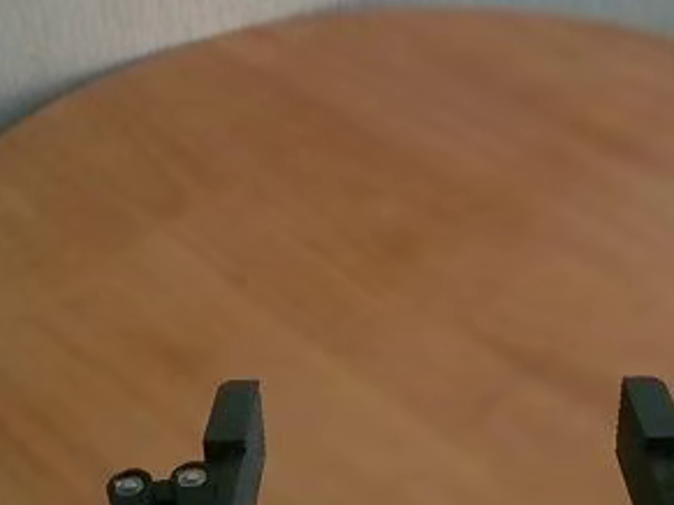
<question>Which sits closer to the camera, the point at (415, 221) or the point at (508, 415), in this frame?</question>
<answer>The point at (508, 415).</answer>
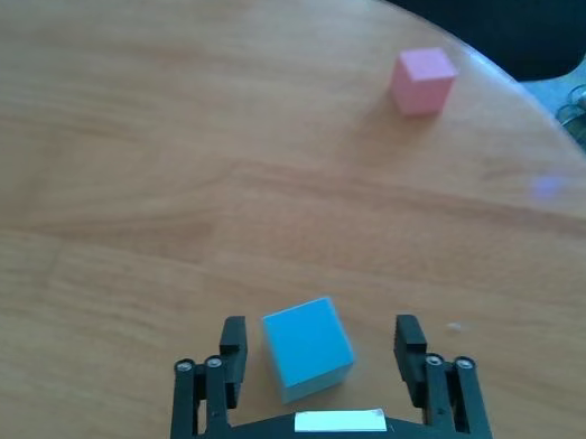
<question>Which sits closer to the camera, the pink block seen at (424, 78) or the blue block seen at (308, 346), in this frame?</question>
<answer>The blue block.</answer>
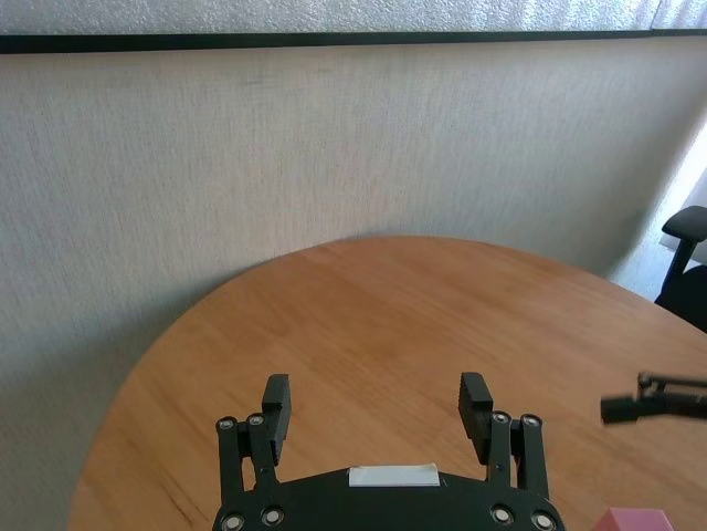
<question>Which sits closer to the camera, the point at (284, 274) or the point at (467, 212), in this frame?</question>
<answer>The point at (284, 274).</answer>
